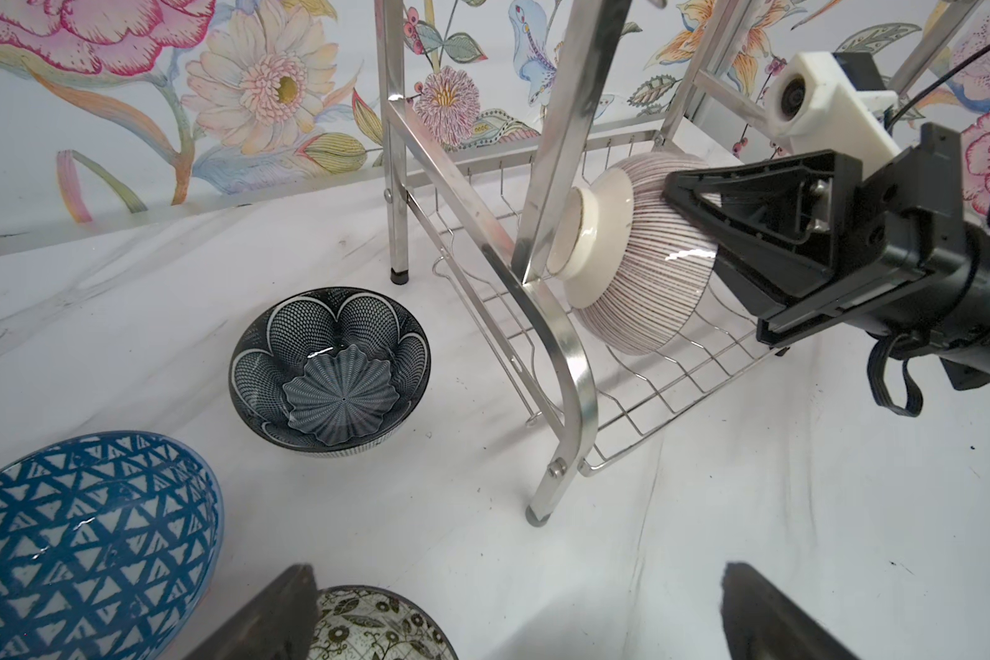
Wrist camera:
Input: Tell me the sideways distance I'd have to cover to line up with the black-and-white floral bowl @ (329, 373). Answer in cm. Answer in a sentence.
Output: Relative to the jaws, the side-to-side position of the black-and-white floral bowl @ (329, 373) is 13.4 cm left.
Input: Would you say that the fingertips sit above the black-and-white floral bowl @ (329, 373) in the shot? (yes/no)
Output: No.
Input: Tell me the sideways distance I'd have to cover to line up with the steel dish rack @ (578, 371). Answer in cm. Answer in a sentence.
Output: Relative to the jaws, the side-to-side position of the steel dish rack @ (578, 371) is 2.7 cm right.
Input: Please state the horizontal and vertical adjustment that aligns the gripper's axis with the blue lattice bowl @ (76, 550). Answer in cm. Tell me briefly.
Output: It's 23.1 cm left and 9.8 cm down.
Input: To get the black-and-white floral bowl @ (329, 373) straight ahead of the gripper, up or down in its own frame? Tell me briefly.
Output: It's down in the gripper's frame.
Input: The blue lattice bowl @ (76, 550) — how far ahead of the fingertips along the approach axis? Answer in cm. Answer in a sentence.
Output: Depth-wise, along the approach, the blue lattice bowl @ (76, 550) lies in front of the fingers by 9.4 cm.
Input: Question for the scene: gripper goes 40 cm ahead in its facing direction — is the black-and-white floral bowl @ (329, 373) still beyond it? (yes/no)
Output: No.
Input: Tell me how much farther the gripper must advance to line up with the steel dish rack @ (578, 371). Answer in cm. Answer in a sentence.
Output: To be level with the steel dish rack @ (578, 371), the gripper must still advance 10.0 cm.
